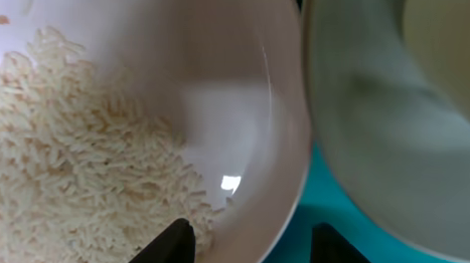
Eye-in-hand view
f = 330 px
how to center the jaws on the plate seen at column 179, row 4? left or right, up or down, how much Answer: Left by 0.9 inches, up by 2.3 inches.
how far is the plate seen at column 179, row 4 in front of gripper along the direction its pointing Answer: 1.5 inches.
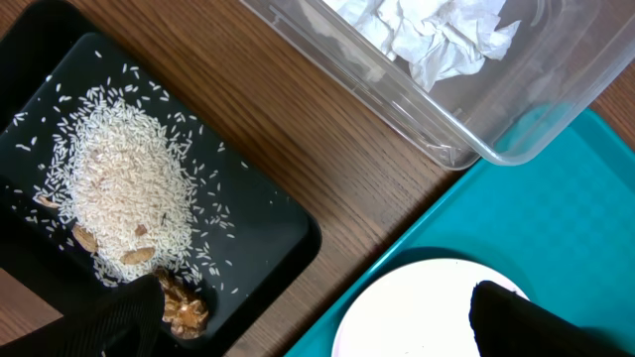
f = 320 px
how to center the jaws on the white dish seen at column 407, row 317? left or right, up or down, how much Answer: Right by 3.2 inches, down by 6.7 inches.
how far is the black tray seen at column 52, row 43 in front of gripper along the direction its pointing Answer: 7.9 inches.
